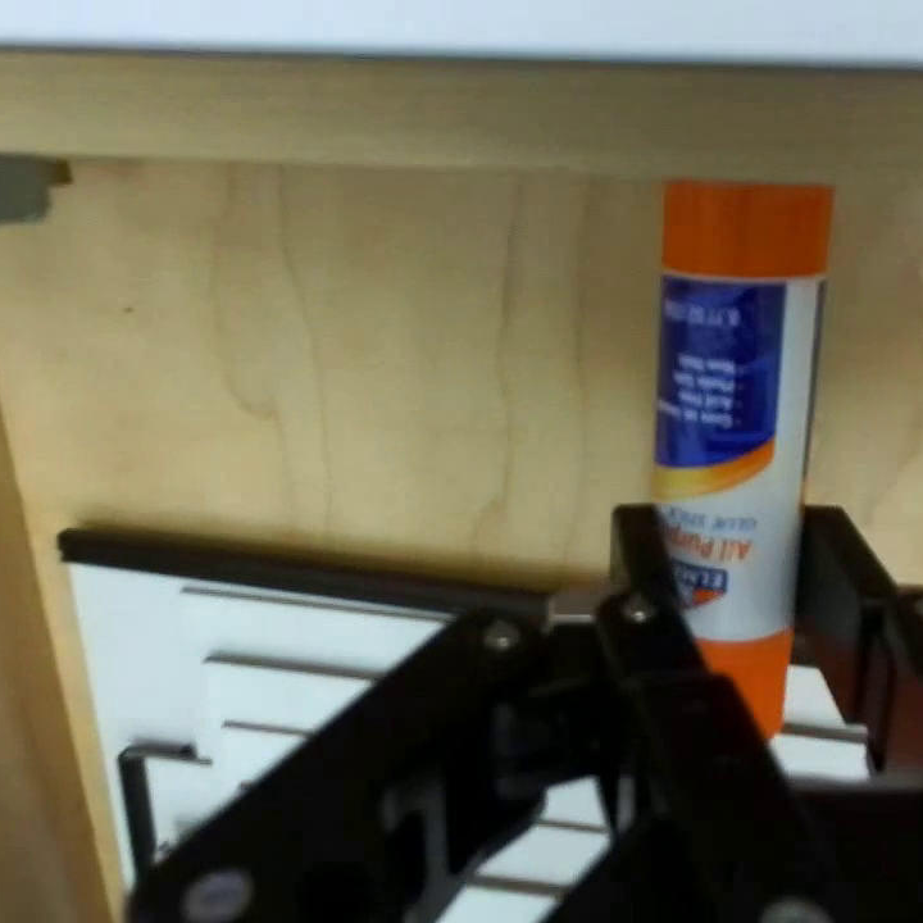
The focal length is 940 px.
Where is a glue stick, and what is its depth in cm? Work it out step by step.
Pixel: (728, 386)
Endpoints: (655, 458), (805, 463)
Size in the image = sqrt((805 - 655)^2 + (463 - 458)^2) = 150 px
True size: about 2.4 cm
Depth = focal length * true size / size in the image = 940 * 2.4 / 150 = 15.0 cm
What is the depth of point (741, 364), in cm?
14.6
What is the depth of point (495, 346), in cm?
20.9
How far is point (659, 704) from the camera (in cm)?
9.9
